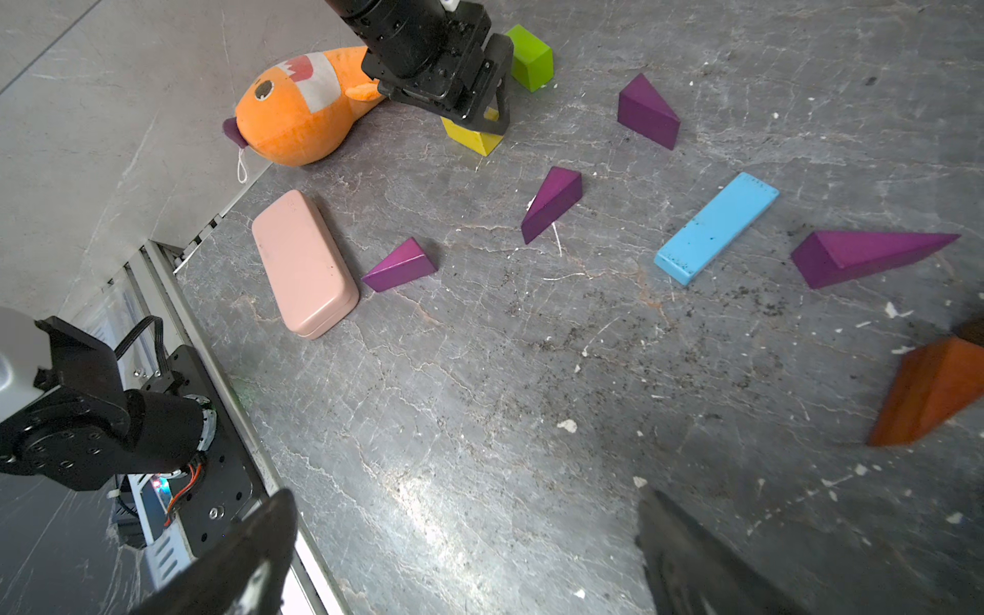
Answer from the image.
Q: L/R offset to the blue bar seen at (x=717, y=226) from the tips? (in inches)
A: Right: 6.7 in
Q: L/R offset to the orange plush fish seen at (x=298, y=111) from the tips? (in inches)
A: Left: 7.3 in
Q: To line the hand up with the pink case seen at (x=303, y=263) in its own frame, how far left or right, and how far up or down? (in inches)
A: Left: 6.7 in / down: 1.0 in
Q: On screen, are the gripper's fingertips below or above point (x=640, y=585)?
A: Above
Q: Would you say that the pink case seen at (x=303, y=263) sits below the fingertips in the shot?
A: No
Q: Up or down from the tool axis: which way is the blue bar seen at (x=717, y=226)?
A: Up
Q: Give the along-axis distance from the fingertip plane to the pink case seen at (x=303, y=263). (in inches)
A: Approximately 10.1 in
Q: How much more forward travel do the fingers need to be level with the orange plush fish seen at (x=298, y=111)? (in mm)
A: Approximately 341 mm
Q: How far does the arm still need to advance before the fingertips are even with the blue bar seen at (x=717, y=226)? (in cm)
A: Approximately 18.3 cm
